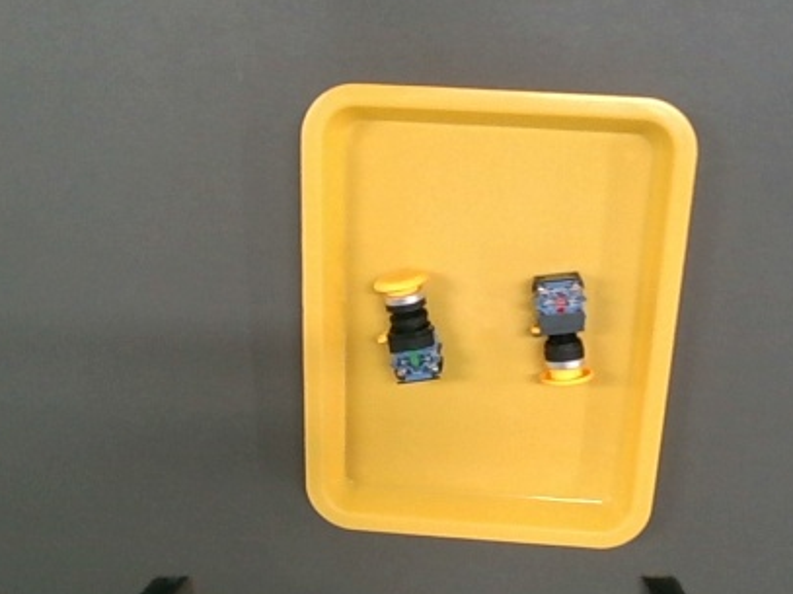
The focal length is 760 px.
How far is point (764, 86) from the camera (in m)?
0.51
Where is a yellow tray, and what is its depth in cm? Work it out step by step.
Pixel: (488, 189)
Edge pixels: (478, 538), (501, 93)
Apparent size = sqrt((501 - 478)^2 + (538 - 93)^2) = 446 px
True size: about 33.3 cm
Distance = focal length * true size / apparent size = 760 * 33.3 / 446 = 56.7 cm
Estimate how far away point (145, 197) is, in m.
0.56
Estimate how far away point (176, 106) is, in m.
0.54
